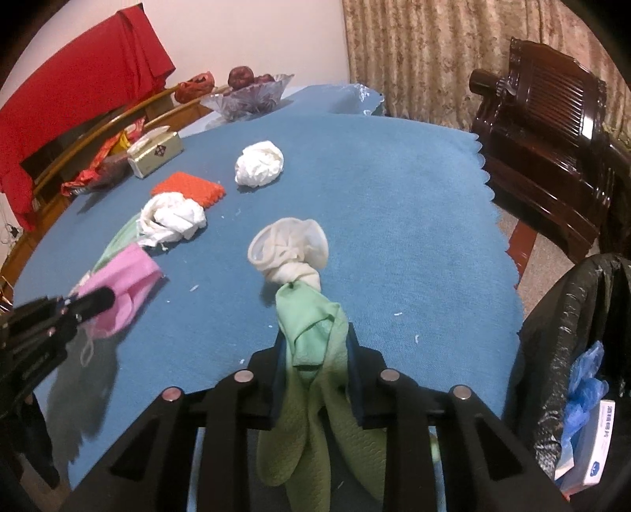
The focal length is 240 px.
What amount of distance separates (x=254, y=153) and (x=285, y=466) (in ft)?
0.86

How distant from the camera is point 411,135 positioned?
0.938 feet

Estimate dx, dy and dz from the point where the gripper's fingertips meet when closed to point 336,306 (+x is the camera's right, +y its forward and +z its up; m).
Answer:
(0.008, -0.018, 0.019)

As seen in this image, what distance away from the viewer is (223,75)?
123.2 centimetres

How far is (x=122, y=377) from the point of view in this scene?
0.421 feet

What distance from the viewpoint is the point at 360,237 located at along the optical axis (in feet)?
0.60

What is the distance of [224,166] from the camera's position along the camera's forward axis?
1.046 ft

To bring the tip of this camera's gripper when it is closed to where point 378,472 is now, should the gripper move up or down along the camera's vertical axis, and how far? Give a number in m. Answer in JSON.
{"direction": "down", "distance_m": 0.045}

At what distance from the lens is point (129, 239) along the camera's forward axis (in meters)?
0.21

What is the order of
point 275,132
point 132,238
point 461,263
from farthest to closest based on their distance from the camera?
point 275,132 > point 132,238 > point 461,263

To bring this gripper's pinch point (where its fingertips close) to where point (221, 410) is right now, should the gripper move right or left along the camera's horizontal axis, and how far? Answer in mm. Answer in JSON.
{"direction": "left", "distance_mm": 29}

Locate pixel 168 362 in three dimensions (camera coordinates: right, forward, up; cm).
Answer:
(-10.2, 13.5, -6.5)

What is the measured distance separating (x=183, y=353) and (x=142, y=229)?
0.14 meters

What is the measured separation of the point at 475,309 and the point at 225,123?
2.315ft

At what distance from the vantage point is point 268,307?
0.506 feet

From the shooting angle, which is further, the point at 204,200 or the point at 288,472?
the point at 204,200

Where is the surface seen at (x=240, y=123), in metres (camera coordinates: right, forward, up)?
(-0.174, 0.472, 0.339)

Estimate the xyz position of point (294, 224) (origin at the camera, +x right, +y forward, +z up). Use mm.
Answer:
(-12, 129, 24)

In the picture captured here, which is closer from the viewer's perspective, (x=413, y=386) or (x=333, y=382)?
(x=413, y=386)

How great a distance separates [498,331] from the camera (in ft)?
0.38

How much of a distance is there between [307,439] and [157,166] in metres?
0.56

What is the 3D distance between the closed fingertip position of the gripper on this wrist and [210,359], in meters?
0.07

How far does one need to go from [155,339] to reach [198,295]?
4.9 centimetres

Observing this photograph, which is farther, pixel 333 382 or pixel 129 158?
pixel 129 158

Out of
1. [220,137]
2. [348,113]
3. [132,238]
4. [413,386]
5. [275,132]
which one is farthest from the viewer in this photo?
[348,113]

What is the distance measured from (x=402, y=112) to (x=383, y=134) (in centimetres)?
206.0

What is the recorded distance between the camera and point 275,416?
65mm
